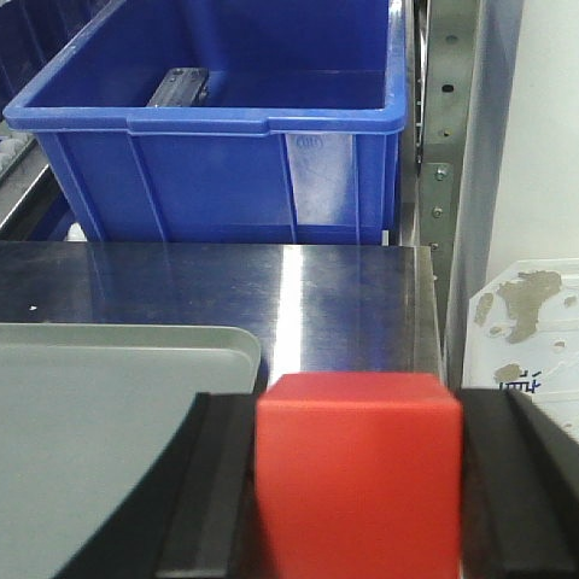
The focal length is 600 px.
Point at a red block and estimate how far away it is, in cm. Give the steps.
Location: (358, 454)
Edges: (256, 475), (461, 475)
Size in the image = 461 - 256 = 205 px
Actual size ~ 3.2 cm
Depth = focal length * actual size / size in the image = 600 * 3.2 / 205 = 9.4 cm
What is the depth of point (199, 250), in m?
0.580
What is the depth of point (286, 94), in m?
0.876
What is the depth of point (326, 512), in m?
0.093
